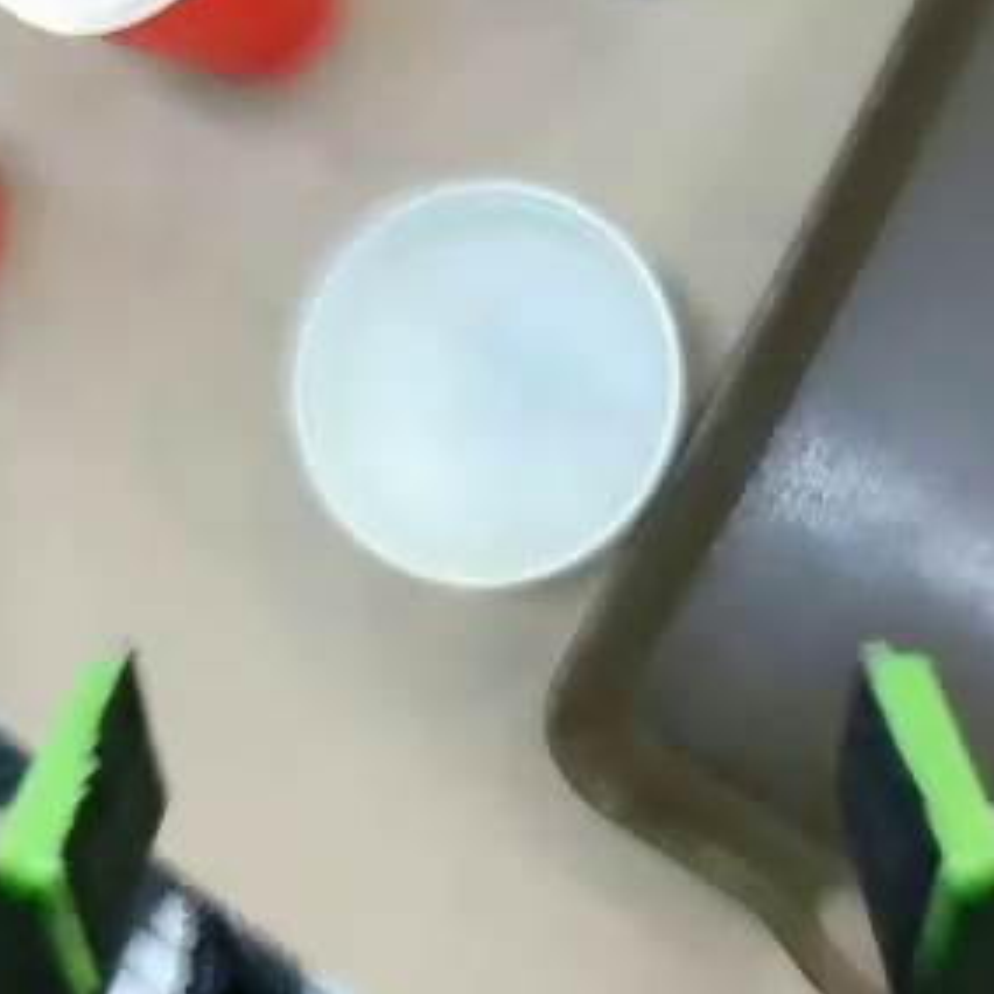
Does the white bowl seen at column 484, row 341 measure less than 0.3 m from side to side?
yes
